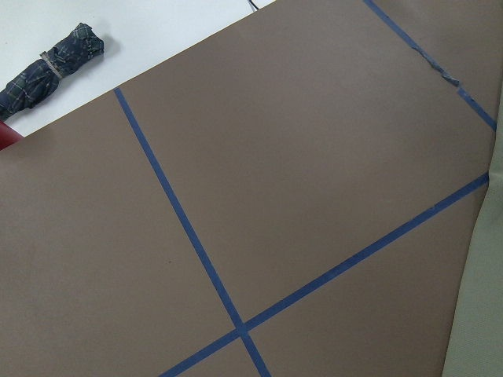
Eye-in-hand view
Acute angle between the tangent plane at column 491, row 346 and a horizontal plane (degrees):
1
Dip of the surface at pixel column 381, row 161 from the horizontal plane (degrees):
0
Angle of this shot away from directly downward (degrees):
22
